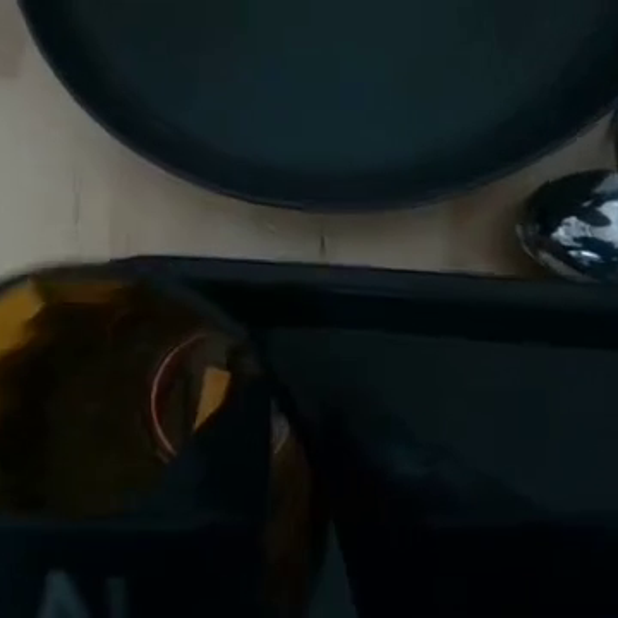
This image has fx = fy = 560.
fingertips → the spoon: 13.6 centimetres
